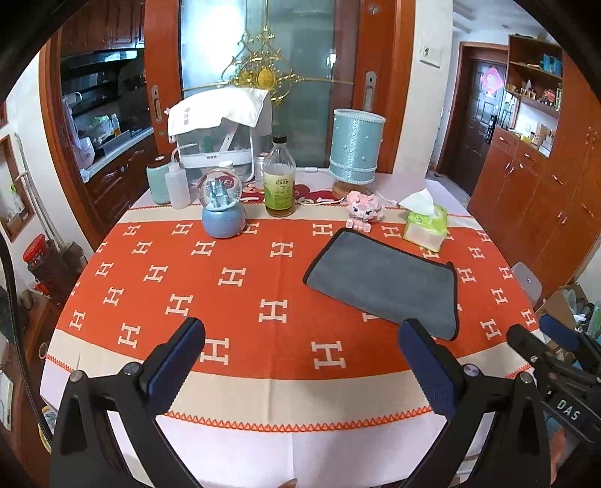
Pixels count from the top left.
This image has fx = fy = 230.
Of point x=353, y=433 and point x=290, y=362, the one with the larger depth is point x=290, y=362.
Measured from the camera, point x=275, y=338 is 339 mm away.
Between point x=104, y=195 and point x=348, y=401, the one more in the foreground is point x=348, y=401.
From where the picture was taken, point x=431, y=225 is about 466 mm away.
